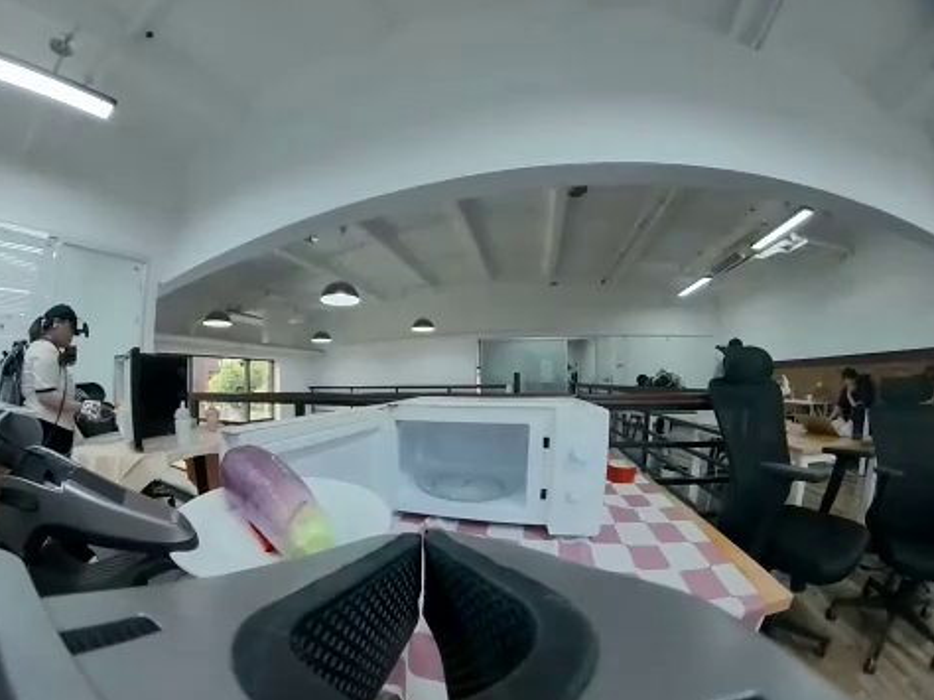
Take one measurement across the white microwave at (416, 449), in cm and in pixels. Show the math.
Physical size ~ 25.3 cm
Edges: (415, 512), (417, 398)
Size in the image = sqrt((417 - 415)**2 + (512 - 398)**2) = 114 px
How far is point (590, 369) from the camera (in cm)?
530.0
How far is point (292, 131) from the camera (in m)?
1.853
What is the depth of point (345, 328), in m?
6.652
